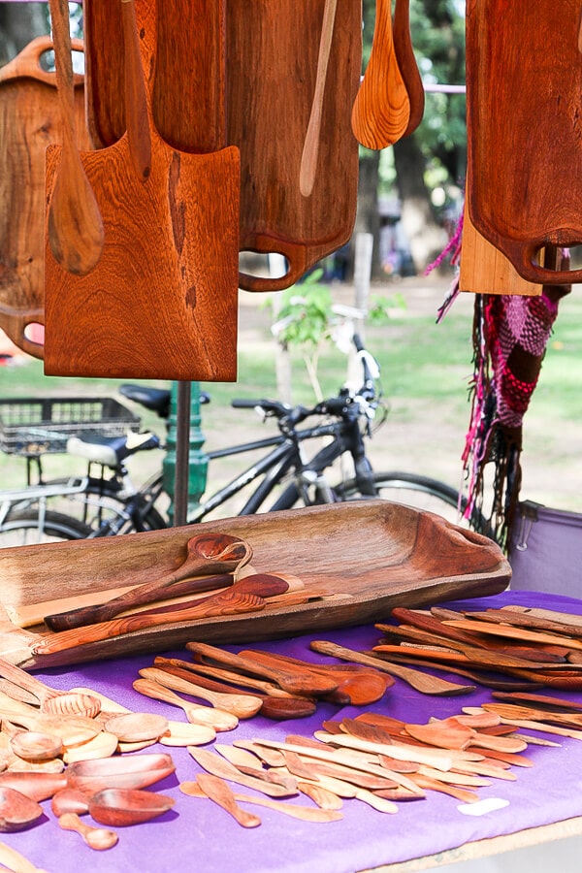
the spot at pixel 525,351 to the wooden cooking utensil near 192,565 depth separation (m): 0.5
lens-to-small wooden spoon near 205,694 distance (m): 2.0
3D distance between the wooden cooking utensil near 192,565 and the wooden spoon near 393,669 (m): 0.4
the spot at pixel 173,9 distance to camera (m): 2.1
